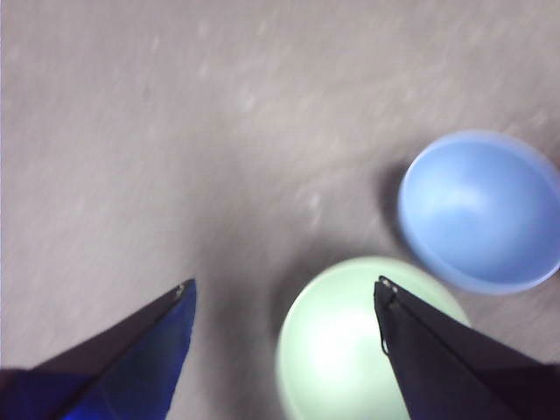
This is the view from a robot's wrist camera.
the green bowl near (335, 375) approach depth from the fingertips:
6.6 in
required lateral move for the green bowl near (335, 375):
right
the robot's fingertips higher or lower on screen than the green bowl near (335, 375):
higher
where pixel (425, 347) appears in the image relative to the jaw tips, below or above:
below
